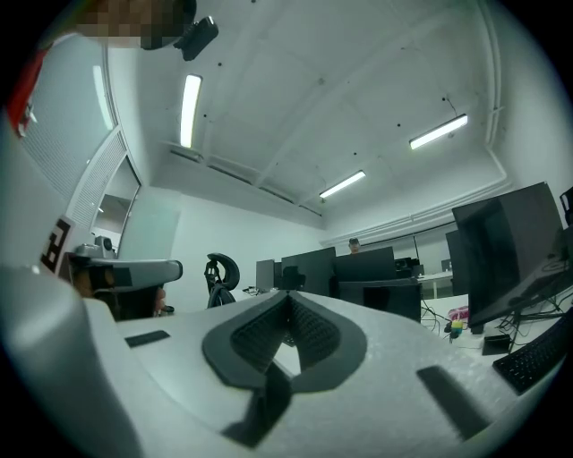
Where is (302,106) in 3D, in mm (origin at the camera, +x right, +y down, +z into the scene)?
(236, -1951, 1773)

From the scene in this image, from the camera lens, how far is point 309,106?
1.759 metres

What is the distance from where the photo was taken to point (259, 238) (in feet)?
10.563

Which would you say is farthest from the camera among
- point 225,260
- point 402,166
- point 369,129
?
point 402,166

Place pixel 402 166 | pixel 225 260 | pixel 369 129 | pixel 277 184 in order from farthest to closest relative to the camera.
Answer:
1. pixel 277 184
2. pixel 402 166
3. pixel 369 129
4. pixel 225 260

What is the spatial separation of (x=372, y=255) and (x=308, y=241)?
10.609ft

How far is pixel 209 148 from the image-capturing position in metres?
2.449

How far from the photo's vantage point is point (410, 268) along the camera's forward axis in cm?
196.8

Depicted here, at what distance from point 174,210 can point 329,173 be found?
3632mm

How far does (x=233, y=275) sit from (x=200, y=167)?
11.467 ft

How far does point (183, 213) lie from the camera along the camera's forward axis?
7.864 feet

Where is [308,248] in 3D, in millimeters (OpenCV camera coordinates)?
(627, 693, 4014)

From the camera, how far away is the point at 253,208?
3414mm

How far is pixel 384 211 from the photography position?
298.2 cm

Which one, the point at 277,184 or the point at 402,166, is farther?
the point at 277,184

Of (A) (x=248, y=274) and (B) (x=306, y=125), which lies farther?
(A) (x=248, y=274)

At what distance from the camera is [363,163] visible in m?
2.628

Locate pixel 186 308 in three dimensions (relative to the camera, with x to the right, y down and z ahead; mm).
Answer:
(-1845, 1517, 1895)

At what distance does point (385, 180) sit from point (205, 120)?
4.318m

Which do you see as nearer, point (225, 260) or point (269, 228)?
point (225, 260)

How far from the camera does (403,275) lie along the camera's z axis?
201.3 centimetres

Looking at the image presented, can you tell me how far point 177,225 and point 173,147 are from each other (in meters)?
1.922

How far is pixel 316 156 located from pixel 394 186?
209.8 centimetres
